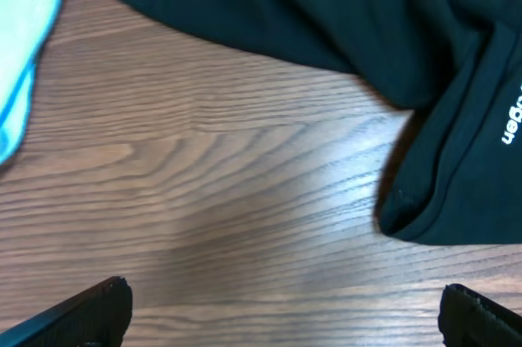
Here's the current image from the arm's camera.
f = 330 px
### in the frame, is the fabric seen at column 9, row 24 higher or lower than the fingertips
The fabric seen at column 9, row 24 is higher in the frame.

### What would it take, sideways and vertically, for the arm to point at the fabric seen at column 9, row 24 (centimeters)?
21.3 cm left and 7.1 cm up, roughly.

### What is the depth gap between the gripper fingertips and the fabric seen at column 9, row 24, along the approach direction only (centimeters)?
Close to 20.3 cm.

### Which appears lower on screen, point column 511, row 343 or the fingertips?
In the image, point column 511, row 343 appears lower than the fingertips.

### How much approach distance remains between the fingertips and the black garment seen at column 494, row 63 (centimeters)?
Around 12.8 cm to go.

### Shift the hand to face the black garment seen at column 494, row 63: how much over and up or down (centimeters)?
12.0 cm right and 5.1 cm up to line up with the black garment seen at column 494, row 63.

